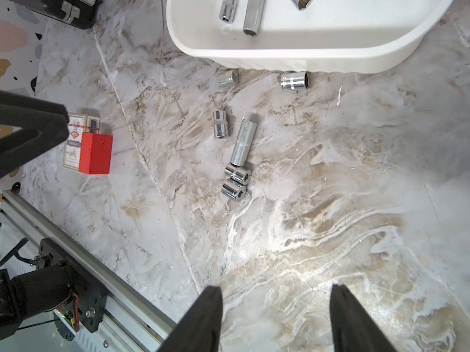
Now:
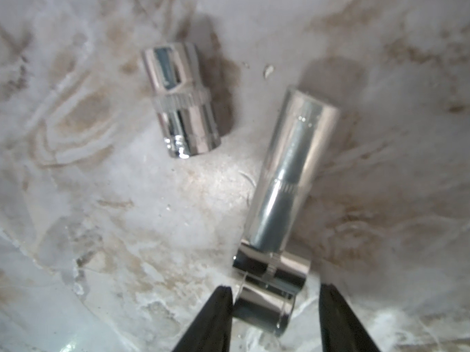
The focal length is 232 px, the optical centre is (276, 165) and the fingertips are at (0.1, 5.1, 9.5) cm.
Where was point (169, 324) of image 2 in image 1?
[200, 221]
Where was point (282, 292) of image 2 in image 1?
[238, 181]
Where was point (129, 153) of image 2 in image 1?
[203, 144]
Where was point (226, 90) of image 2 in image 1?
[232, 123]
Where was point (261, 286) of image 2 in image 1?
[230, 177]
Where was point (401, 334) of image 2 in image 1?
[284, 214]
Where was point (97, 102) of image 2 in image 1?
[199, 128]
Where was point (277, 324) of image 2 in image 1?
[235, 195]
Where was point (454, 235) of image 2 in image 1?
[293, 165]
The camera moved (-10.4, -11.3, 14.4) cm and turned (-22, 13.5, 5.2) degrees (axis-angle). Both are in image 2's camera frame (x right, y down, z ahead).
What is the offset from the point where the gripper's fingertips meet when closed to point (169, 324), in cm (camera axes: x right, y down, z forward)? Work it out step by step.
In image 1: (200, 221)
Lens distortion: small
Corrected for the turn = (200, 221) rotated by (22, -13.5, -5.2) degrees = (137, 141)
Shift in y = 141 - 324 = -183 px
Pixels from centre = 141 - 165 = -24 px
Depth = (focal length * move down - pixels from centre * move ahead) / shift = (232 * (-11.3) - (-24) * 14.4) / (-183) = (-2621.6 - (-345.6)) / (-183) = -2276 / (-183) = 12.4 cm
Right of the camera ~ -5.8 cm
Down from the camera ~ 8.0 cm
Offset = (right, down, depth) - fingertips = (-5.8, 8.0, 12.4) - (0.1, 5.1, 9.5) = (-5.9, 2.9, 2.9) cm
Would closing now pinch that exact spot? no
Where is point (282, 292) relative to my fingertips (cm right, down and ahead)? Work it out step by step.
In image 1: (238, 181)
Lens distortion: small
Corrected for the turn = (238, 181) rotated by (22, -13.5, -5.2) degrees = (172, 94)
Shift in y = 94 - 292 = -198 px
Pixels from centre = 94 - 165 = -71 px
Depth = (focal length * move down - pixels from centre * move ahead) / shift = (232 * (-11.3) - (-71) * 14.4) / (-198) = (-2621.6 - (-1022.4)) / (-198) = -1599.2 / (-198) = 8.1 cm
Right of the camera ~ 0.2 cm
Down from the camera ~ 4.1 cm
Offset = (right, down, depth) - fingertips = (0.2, 4.1, 8.1) - (0.1, 5.1, 9.5) = (0.1, -1.0, -1.4) cm
Would closing now pinch that exact spot? maybe
